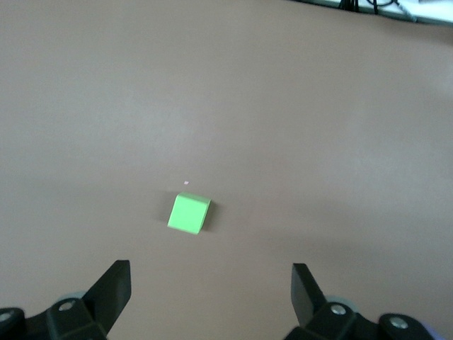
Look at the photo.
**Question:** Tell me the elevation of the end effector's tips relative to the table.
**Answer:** Approximately 0.396 metres.

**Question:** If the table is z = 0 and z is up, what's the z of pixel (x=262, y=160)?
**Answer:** Approximately 0.000 metres.

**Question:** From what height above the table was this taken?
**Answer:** Approximately 0.557 metres.

